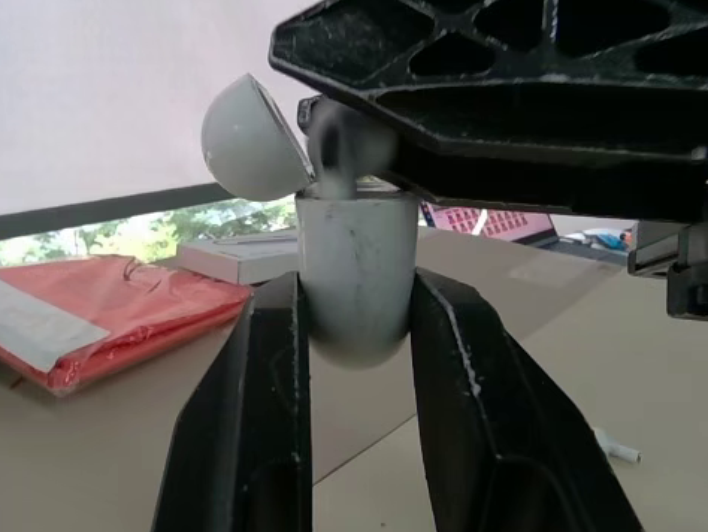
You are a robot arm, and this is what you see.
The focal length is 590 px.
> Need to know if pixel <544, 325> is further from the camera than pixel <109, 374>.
Yes
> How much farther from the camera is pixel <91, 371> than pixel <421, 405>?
26.5cm.
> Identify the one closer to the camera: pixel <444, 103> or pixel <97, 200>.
The closer one is pixel <444, 103>.
